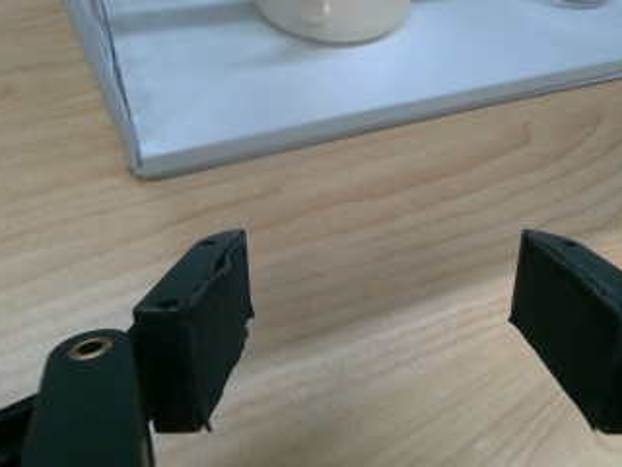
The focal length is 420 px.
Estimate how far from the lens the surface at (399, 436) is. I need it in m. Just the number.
0.125
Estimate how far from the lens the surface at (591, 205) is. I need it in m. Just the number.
0.181
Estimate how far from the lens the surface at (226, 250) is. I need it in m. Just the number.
0.091
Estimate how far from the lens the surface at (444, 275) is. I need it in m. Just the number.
0.157
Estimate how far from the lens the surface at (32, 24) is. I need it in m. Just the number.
0.227
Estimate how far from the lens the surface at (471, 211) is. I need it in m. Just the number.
0.175
